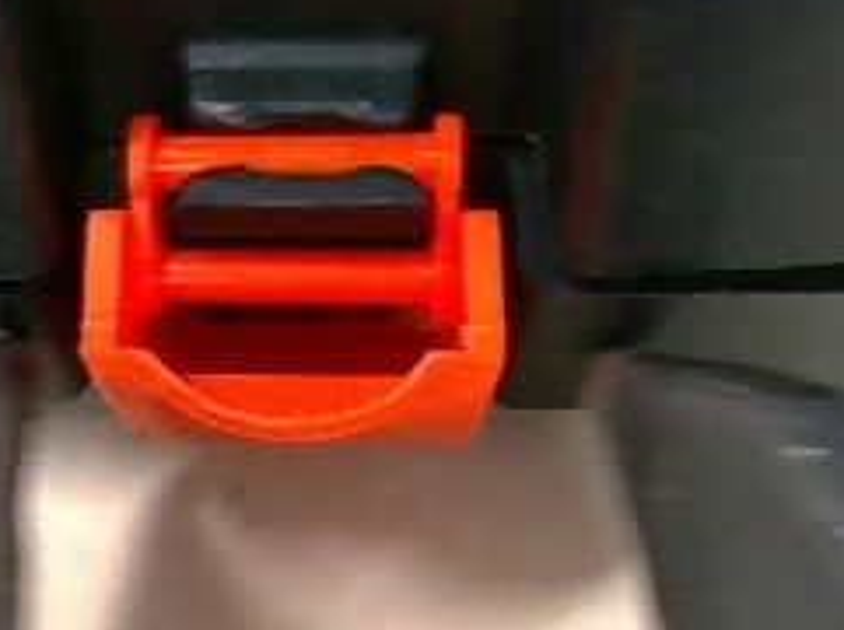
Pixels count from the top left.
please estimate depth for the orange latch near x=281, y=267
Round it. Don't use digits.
Four inches.

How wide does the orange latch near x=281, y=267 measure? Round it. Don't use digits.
One inch.

